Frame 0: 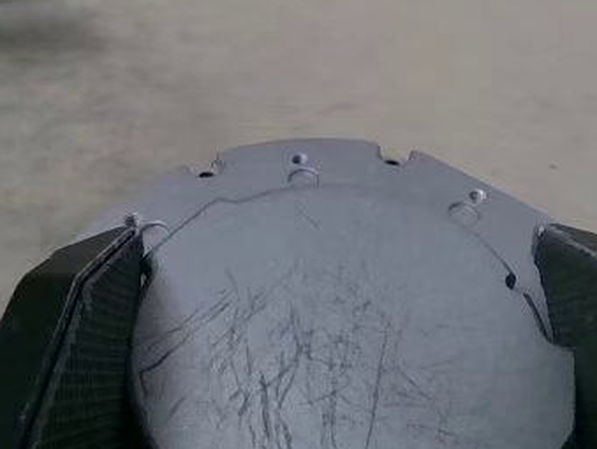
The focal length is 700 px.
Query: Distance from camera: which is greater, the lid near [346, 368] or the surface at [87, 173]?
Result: The surface at [87, 173].
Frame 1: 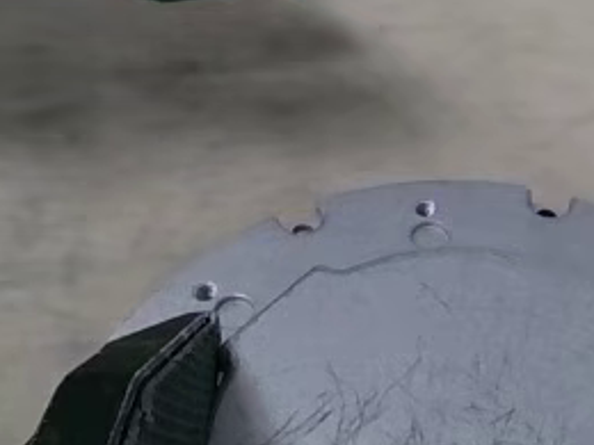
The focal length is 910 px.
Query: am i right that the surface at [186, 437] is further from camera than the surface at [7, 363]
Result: No.
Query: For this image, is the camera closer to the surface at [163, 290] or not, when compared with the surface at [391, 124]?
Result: Yes.
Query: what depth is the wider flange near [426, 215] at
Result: 0.119 m.
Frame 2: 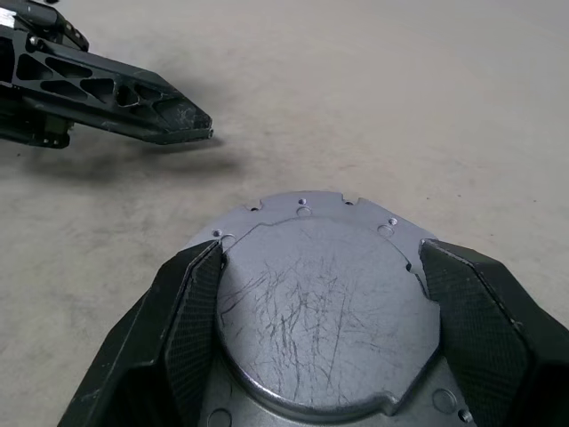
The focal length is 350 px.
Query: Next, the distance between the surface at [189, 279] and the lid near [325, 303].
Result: 0.036 m.
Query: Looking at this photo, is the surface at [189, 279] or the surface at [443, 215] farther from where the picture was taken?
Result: The surface at [443, 215].
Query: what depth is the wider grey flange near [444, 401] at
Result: 0.077 m.
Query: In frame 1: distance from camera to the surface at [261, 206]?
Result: 0.156 m.
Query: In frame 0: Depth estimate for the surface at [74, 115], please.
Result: 0.165 m.
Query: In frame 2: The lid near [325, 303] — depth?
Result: 0.092 m.
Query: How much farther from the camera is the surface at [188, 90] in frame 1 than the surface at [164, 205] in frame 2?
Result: 0.028 m.
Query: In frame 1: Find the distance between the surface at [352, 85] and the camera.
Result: 0.181 m.
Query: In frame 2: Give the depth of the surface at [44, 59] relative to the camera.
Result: 0.137 m.
